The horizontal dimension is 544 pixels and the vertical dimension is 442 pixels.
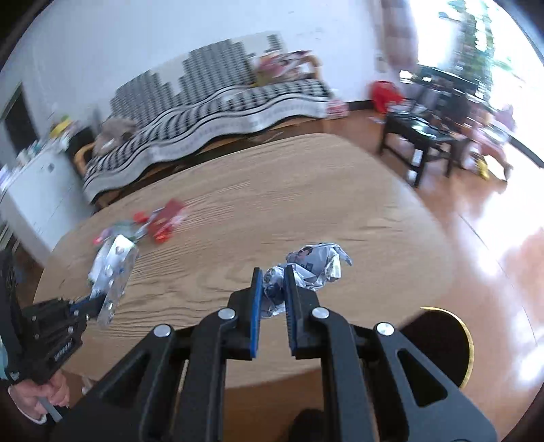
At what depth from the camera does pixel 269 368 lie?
0.624 feet

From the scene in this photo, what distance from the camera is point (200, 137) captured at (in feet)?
3.34

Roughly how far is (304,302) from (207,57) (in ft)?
5.76

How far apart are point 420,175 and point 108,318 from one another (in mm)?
1276

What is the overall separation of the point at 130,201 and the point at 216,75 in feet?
4.14

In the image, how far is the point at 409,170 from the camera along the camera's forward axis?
1.04 metres

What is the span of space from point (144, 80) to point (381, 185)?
178.7cm

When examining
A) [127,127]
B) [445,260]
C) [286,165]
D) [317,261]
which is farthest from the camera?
[127,127]

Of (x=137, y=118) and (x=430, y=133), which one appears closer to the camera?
(x=430, y=133)

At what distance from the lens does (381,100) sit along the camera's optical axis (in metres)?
1.72

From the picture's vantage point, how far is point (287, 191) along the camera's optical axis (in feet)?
1.28

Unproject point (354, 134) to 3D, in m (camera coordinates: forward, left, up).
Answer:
(1.476, -0.651, 0.711)

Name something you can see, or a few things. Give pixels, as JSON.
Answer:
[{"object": "bin", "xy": [442, 347]}]

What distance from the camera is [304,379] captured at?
0.17m

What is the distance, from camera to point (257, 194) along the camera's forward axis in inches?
15.86

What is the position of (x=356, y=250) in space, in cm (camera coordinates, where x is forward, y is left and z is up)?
(27.3, -11.6, -3.8)

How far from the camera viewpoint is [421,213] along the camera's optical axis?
0.29m

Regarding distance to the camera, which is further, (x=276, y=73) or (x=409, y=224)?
(x=276, y=73)
